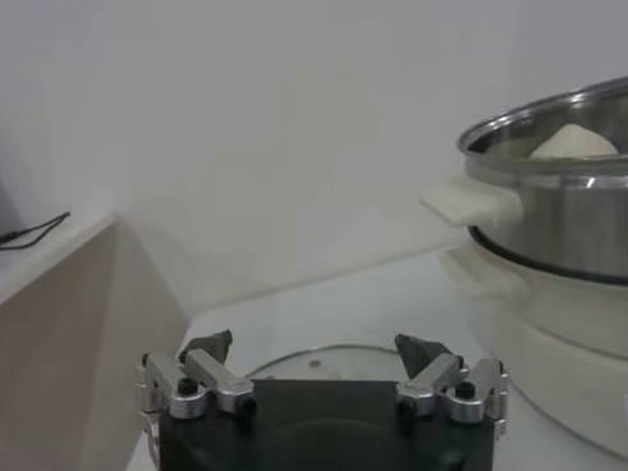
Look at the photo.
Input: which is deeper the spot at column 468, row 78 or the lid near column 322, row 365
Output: the spot at column 468, row 78
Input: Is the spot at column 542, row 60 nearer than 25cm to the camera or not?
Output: no
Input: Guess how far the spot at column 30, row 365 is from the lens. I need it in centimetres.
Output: 72.7cm
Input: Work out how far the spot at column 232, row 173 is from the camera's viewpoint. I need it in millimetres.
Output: 633mm
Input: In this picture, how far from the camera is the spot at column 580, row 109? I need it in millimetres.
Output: 418mm
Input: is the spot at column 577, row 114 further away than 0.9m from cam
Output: no
